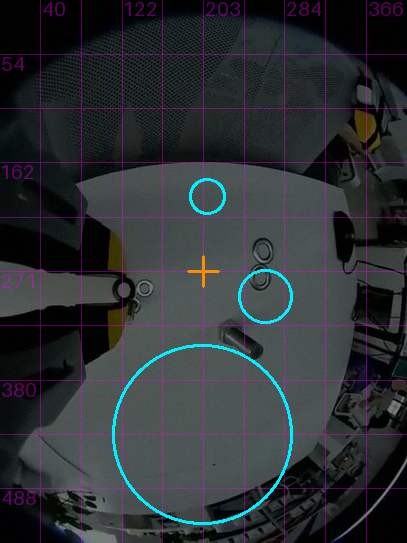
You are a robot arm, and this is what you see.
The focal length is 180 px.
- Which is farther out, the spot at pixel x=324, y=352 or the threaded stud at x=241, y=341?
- It's the spot at pixel x=324, y=352.
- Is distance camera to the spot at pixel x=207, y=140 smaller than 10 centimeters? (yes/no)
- No
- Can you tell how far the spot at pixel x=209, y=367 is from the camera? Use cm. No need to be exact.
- Roughly 23 centimeters.
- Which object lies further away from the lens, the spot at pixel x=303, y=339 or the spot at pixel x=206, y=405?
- My answer is the spot at pixel x=303, y=339.
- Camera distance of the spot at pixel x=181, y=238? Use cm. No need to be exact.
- Around 20 centimeters.
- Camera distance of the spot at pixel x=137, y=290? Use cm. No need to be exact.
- It's roughly 19 centimeters from the lens.
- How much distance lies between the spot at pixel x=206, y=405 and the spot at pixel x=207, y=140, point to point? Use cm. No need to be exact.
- It comes to 39 centimeters.
